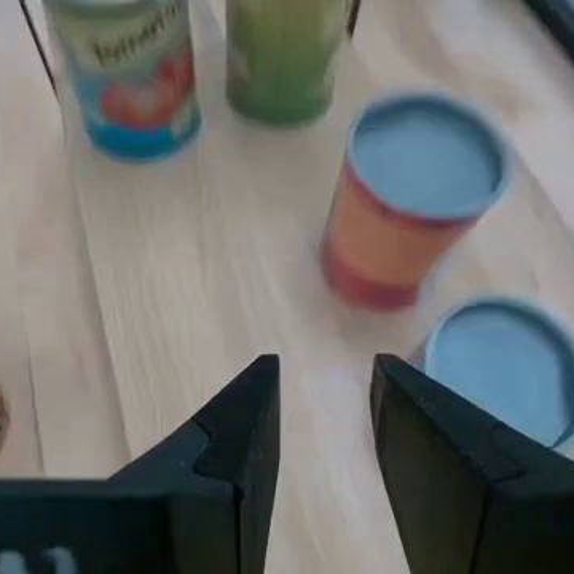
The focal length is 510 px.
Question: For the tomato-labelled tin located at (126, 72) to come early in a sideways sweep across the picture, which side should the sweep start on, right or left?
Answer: left

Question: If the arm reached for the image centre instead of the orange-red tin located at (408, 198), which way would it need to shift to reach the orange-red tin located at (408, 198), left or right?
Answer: right

